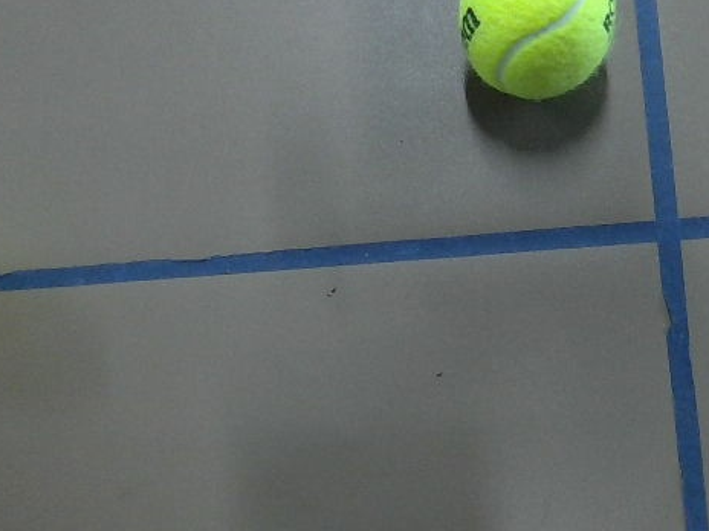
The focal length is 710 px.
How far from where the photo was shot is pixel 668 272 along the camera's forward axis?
31.6 cm

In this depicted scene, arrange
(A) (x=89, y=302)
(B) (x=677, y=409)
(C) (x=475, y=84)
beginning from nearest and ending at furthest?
(B) (x=677, y=409) → (C) (x=475, y=84) → (A) (x=89, y=302)

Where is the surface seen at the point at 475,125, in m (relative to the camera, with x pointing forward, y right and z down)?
(0.339, 0.059, -0.068)

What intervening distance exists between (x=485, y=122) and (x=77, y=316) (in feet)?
0.749

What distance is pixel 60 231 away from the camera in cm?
37.7

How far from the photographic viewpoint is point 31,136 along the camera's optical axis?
0.384 m

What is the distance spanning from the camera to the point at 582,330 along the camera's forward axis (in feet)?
1.056

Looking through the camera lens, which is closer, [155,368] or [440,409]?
[440,409]

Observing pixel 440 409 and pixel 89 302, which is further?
pixel 89 302

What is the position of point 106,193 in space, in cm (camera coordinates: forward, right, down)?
(37.3, -12.8, -3.8)

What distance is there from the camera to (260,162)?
0.359 m

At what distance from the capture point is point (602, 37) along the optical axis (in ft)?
0.929

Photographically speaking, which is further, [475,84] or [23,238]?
[23,238]

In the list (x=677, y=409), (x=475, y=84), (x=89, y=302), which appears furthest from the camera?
(x=89, y=302)

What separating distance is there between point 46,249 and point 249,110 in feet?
0.423

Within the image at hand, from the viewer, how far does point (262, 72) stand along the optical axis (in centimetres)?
36.2

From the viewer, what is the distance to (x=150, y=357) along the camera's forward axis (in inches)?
14.24

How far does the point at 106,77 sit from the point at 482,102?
19.7cm

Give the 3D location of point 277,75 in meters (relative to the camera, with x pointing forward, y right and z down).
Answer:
(0.361, -0.039, -0.097)

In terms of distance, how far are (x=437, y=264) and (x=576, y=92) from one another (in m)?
0.105

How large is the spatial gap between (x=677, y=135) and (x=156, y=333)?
270mm

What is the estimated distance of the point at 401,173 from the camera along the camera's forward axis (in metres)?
0.344

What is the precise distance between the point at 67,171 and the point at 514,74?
235 millimetres
